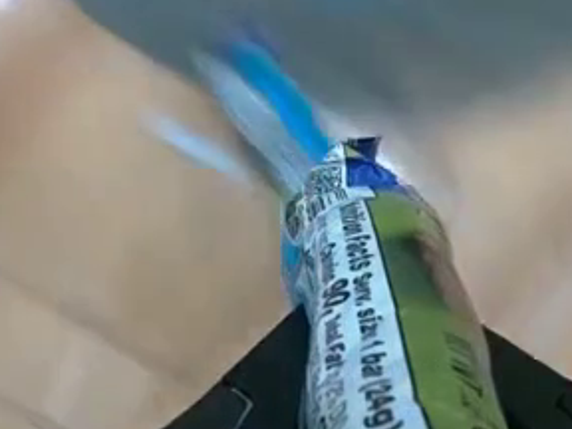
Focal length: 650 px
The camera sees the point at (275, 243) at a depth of 28 cm.
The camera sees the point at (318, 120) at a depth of 28 cm.
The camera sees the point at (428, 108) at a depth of 29 cm.
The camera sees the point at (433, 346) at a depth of 6 cm.
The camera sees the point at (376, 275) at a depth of 7 cm.
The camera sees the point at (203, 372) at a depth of 28 cm.
